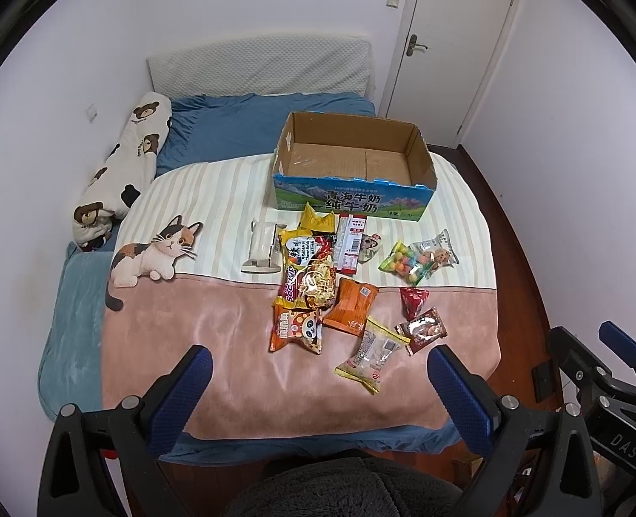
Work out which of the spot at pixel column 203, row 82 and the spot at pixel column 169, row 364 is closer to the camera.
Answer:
The spot at pixel column 169, row 364
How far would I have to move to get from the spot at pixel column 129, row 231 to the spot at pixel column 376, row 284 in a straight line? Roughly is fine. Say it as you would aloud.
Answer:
Fifty-seven centimetres
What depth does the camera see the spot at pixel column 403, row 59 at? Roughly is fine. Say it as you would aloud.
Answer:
One hundred forty-four centimetres
